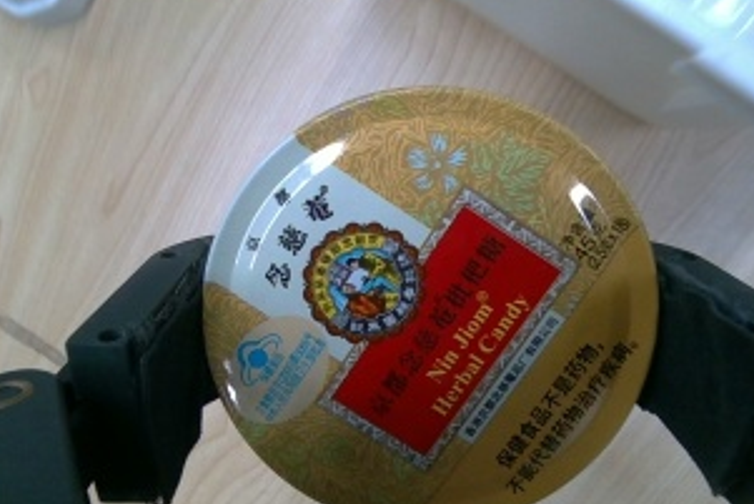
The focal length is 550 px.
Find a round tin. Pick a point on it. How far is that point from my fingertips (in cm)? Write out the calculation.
Where the fingertips would meet: pixel (411, 273), depth ≈ 11.2 cm
Round tin: pixel (432, 284), depth ≈ 8.0 cm
Forward = object depth − fingertip depth = 8.0 − 11.2 = -3.2 cm
Right of the fingertips ≈ 0.0 cm
Down from the fingertips ≈ 0.1 cm
Distance = √(forward² + right² + down²) = √((-3.2)² + 0.0² + 0.1²) = 3.2 cm
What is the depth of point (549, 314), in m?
0.080
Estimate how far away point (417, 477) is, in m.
0.085
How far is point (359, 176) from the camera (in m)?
0.078
